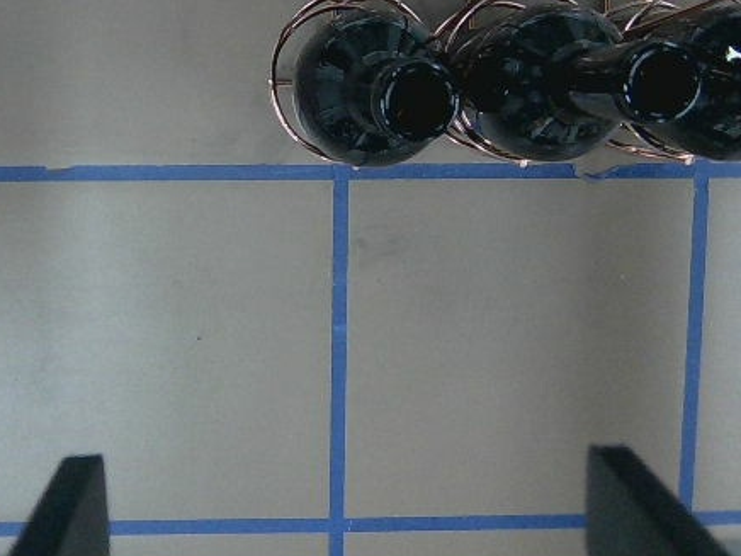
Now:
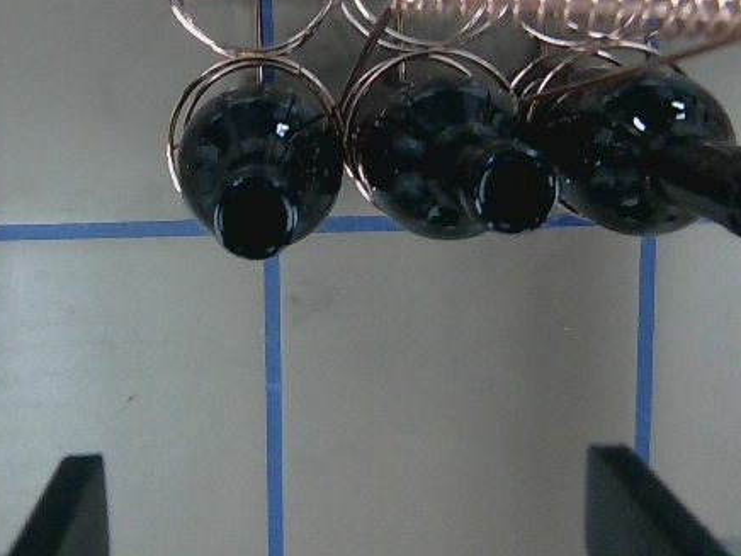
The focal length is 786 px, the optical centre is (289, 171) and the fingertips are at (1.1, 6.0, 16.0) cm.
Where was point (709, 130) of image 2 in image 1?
out of view
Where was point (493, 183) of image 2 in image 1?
[642, 72]
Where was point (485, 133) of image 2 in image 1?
[598, 47]
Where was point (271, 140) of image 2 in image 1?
[392, 54]
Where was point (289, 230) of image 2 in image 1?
[450, 113]
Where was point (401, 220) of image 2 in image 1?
[505, 141]
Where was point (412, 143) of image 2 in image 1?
[521, 67]
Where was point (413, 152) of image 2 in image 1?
[523, 73]
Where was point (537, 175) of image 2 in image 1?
[683, 67]
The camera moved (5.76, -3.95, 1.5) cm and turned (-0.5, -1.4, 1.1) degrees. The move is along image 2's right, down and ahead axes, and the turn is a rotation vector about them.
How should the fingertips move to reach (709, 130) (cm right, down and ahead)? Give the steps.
In image 1: out of view, so can't triangulate
Depth by eye ≈ 30.9 cm
Right of the camera = (x − centre x) × depth ÷ focal length = (709 − 289) × 30.9 ÷ 786 = 16.5 cm
Down from the camera = (y − centre y) × depth ÷ focal length = (130 − 171) × 30.9 ÷ 786 = -1.6 cm
From the fingertips = (right, down, depth) − fingertips = (16.5, -1.6, 30.9) − (1.1, 6.0, 16.0) = (15.4, -7.6, 14.9) cm
Would closing now pinch that exact spot? no
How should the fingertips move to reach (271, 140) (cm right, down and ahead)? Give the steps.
In image 1: (392, 54)
Lens distortion: small
With the camera's turn undone = (392, 54) rotated by (0.5, 1.4, -1.1) degrees = (409, 44)
Disparity in x = 409 − 271 = 138 px
Pixels from centre = 409 − 289 = 120 px
Depth = (focal length × move right − pixels from centre × move ahead) ÷ disparity = (786 × 5.76 − 120 × 1.5) ÷ 138 = (4527.36 − 180) ÷ 138 = 4347.36 ÷ 138 = 31.5 cm
Right of the camera = (x − centre x) × depth ÷ focal length = (271 − 289) × 31.5 ÷ 786 = -0.7 cm
Down from the camera = (y − centre y) × depth ÷ focal length = (140 − 171) × 31.5 ÷ 786 = -1.2 cm
From the fingertips = (right, down, depth) − fingertips = (-0.7, -1.2, 31.5) − (1.1, 6.0, 16.0) = (-1.8, -7.2, 15.5) cm
Would closing now pinch that exact spot? no
